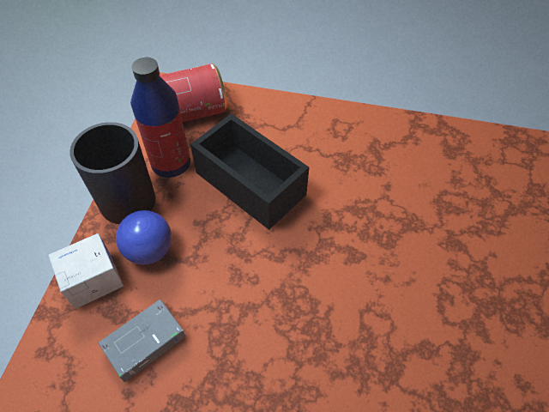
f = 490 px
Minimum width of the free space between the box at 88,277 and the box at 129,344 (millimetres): 53 mm
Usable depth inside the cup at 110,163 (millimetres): 111 mm
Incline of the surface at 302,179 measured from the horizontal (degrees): 89 deg
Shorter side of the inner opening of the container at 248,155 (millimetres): 61 mm
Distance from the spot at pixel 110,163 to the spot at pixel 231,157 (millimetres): 167 mm
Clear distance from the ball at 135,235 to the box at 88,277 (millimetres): 13 mm
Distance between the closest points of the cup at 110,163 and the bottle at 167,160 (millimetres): 18 mm
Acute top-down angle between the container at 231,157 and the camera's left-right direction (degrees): 42 deg
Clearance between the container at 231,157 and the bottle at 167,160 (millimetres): 15 mm
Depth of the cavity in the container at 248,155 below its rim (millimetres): 54 mm
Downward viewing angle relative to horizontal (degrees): 56 deg
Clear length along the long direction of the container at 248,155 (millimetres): 126 mm
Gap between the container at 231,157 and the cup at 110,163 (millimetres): 64 mm
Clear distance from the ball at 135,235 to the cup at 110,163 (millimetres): 17 mm
